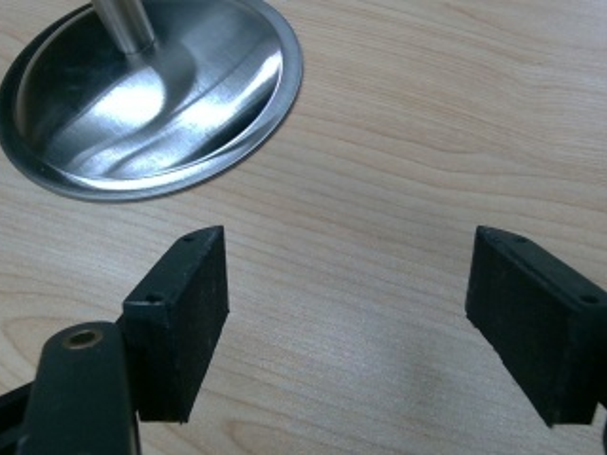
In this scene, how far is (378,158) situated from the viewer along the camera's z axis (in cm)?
17.2

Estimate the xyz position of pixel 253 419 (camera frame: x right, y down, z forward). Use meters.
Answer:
(-0.015, 0.060, 0.127)

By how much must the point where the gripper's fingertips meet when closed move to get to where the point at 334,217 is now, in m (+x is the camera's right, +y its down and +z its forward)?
(0.001, -0.010, 0.048)

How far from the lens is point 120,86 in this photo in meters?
0.188

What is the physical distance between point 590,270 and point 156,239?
16.0cm

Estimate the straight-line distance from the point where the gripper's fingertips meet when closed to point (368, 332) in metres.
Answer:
0.040

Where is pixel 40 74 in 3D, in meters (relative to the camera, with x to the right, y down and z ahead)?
(-0.125, -0.073, 0.198)

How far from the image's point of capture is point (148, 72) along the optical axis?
0.623ft

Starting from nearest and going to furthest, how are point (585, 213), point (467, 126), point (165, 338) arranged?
point (165, 338) < point (585, 213) < point (467, 126)

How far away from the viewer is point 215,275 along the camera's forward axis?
89mm

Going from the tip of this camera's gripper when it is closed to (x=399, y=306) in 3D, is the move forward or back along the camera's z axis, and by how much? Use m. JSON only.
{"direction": "forward", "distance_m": 0.030}

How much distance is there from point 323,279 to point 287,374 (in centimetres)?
3.5

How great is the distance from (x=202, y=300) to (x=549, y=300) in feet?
0.205

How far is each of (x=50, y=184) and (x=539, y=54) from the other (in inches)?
9.11

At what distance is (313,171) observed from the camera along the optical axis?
171 millimetres

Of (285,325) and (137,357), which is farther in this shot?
(285,325)

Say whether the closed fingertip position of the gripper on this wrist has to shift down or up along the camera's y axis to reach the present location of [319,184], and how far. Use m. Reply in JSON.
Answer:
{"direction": "up", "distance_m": 0.024}

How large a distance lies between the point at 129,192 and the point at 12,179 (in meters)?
0.056

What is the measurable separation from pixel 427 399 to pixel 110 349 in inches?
3.97

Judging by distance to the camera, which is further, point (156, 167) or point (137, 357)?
point (156, 167)

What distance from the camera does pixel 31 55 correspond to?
0.210 metres

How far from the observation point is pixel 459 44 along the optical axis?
0.203 meters

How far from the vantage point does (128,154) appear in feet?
0.577

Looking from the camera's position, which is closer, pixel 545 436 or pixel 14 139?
pixel 545 436

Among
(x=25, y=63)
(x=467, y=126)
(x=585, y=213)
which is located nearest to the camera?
(x=585, y=213)

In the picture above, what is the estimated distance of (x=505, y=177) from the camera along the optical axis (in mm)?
164

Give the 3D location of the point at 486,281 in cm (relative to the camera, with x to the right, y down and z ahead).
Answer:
(4.0, 1.2, 9.0)
